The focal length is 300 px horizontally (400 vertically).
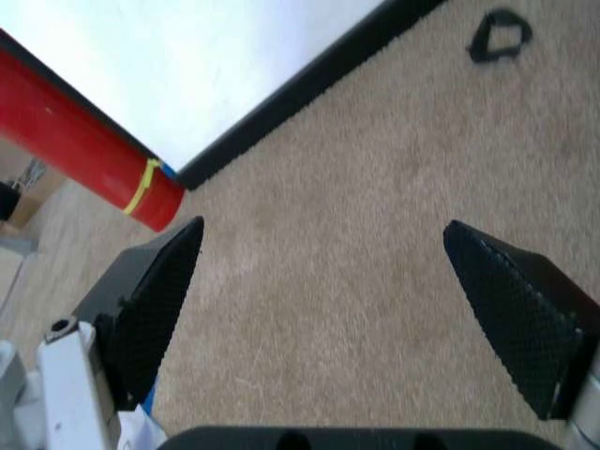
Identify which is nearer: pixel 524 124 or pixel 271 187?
pixel 524 124

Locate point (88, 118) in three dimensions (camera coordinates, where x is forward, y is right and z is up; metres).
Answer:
(0.561, -0.390, 0.154)

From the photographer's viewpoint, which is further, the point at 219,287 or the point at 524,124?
the point at 219,287

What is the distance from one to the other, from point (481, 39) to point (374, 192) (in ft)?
0.63

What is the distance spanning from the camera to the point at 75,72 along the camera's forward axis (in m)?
0.49

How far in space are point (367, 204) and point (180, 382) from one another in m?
0.35

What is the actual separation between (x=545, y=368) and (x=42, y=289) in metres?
1.41

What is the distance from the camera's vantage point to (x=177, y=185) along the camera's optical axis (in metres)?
0.69

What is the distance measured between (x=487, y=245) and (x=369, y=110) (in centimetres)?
37.6

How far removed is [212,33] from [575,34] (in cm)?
44.2

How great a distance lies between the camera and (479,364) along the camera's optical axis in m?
0.27

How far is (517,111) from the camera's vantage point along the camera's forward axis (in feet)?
1.06

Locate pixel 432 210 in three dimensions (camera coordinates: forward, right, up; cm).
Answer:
(34.1, 15.1, 1.5)

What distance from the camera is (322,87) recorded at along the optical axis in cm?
50.9

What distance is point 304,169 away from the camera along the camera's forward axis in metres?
0.48

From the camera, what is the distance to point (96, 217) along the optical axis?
1011mm

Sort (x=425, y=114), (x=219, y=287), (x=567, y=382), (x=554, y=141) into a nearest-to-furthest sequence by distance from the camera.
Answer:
(x=567, y=382) < (x=554, y=141) < (x=425, y=114) < (x=219, y=287)

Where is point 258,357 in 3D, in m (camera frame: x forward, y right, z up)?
(0.405, -0.053, -0.129)

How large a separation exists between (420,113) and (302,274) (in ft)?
0.72

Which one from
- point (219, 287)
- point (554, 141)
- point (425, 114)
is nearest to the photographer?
point (554, 141)

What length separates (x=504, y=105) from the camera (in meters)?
0.33

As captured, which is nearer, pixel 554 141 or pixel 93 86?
pixel 554 141

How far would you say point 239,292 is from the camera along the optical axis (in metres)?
0.47
